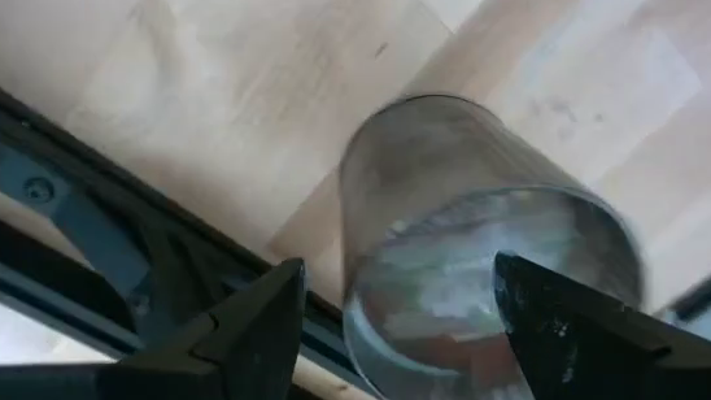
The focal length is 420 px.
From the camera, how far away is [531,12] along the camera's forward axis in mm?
158

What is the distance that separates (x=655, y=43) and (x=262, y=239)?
0.610 ft

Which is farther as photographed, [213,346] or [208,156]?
[208,156]

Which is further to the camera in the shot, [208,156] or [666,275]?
[666,275]

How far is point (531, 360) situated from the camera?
0.289 ft

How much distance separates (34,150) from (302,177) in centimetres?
10.2

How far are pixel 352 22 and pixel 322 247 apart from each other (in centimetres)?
10.1

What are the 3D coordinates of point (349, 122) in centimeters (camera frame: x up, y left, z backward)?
(3.2, 0.2, -17.6)

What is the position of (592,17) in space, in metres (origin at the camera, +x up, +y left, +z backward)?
(0.070, -0.091, -0.159)

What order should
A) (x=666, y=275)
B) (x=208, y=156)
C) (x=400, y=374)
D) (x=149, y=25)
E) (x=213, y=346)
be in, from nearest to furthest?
(x=213, y=346) < (x=400, y=374) < (x=149, y=25) < (x=208, y=156) < (x=666, y=275)

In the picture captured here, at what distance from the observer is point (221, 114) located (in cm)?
17.3

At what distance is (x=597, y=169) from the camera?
0.618 feet

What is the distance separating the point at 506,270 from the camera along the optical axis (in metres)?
0.099

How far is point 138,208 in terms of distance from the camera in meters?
0.170

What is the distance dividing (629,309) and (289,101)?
13.7 cm

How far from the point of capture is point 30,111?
16.7 centimetres

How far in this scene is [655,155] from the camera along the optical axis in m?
0.186

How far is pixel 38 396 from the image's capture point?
0.119ft

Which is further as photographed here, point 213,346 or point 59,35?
point 59,35

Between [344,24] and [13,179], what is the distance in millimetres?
138

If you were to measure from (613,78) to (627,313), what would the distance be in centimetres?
13.5

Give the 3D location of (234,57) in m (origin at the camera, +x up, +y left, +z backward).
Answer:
(0.055, 0.047, -0.163)

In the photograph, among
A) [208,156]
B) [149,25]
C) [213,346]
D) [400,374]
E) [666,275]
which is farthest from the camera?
[666,275]
